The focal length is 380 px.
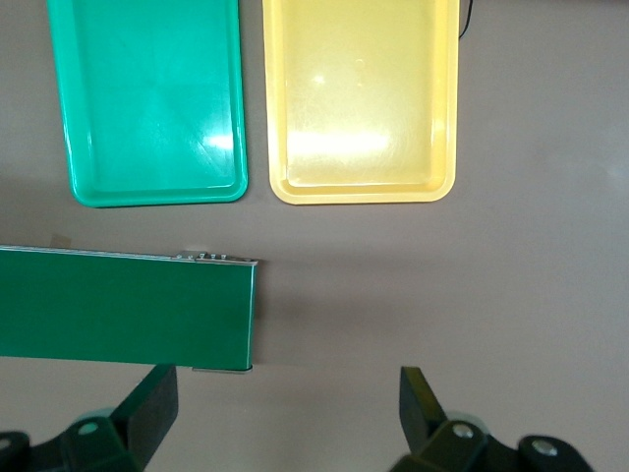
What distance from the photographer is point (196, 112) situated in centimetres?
54.8

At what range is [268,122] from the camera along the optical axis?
0.527 meters

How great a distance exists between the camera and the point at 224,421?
61.3cm

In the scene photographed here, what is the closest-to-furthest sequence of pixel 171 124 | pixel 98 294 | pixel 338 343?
pixel 98 294, pixel 171 124, pixel 338 343

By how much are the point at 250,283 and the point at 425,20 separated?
1.460 ft

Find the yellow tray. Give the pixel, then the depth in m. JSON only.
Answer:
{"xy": [358, 99], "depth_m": 0.549}

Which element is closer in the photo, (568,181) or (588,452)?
(568,181)

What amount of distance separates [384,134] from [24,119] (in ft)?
1.718

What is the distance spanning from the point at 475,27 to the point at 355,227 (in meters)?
0.334

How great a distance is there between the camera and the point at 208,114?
54.8 cm

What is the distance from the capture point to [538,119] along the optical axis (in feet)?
1.830

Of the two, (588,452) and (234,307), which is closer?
(234,307)

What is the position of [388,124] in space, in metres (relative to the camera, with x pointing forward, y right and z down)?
(0.554, 0.105, -0.165)

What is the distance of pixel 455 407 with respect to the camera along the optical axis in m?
0.617

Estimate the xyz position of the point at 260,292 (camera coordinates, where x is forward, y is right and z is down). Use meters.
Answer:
(0.585, -0.086, 0.084)

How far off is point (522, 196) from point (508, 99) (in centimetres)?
14.4

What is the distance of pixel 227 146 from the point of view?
0.554 m

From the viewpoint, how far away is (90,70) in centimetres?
53.8
